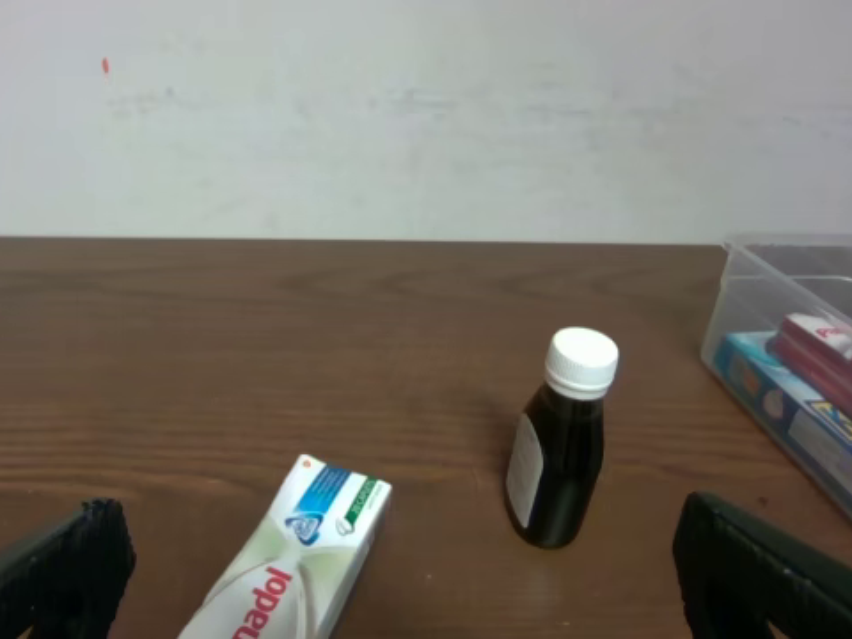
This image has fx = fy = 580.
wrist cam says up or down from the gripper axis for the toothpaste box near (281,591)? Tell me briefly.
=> Down, toward the toothpaste box near (281,591).
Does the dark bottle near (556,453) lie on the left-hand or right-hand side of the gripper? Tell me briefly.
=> Right, judging by the image.
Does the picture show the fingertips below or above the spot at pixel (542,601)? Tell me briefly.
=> In the picture, the fingertips are above the spot at pixel (542,601).
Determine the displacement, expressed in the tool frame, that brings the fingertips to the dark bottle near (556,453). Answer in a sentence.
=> You'd move 7.7 cm to the right, 10.0 cm down and 14.1 cm forward.
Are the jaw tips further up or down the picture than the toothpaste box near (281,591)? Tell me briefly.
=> In the picture, the jaw tips appear further up.
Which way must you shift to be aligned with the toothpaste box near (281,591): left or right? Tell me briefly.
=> Left.
